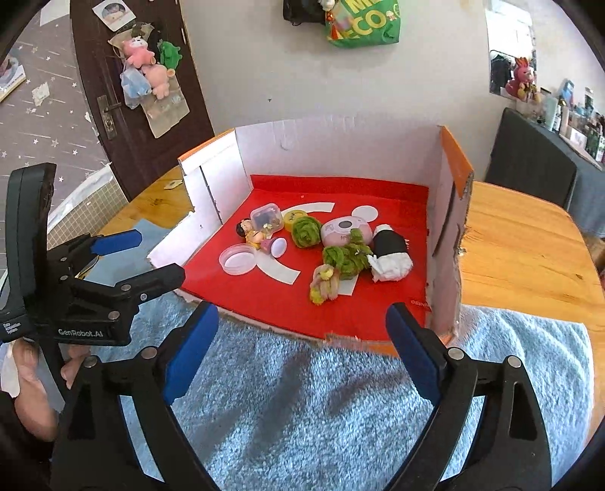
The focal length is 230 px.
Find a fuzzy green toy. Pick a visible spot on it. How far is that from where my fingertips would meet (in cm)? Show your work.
Where the fingertips would meet: at (302, 306), depth ~ 12.9 cm
Fuzzy green toy: at (307, 227), depth ~ 22.9 cm
Forward = object depth - fingertip depth = 22.9 - 12.9 = 10.0 cm
Right of the fingertips ~ 0.6 cm
Down from the fingertips ~ -5.1 cm
Distance = sqrt(forward**2 + right**2 + down**2) = sqrt(10.0**2 + 0.6**2 + (-5.1)**2) = 11.2 cm
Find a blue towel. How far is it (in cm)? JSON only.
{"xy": [274, 411], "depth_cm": 13.0}
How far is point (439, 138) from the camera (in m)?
0.197
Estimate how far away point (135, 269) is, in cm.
26.9
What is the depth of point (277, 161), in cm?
30.4
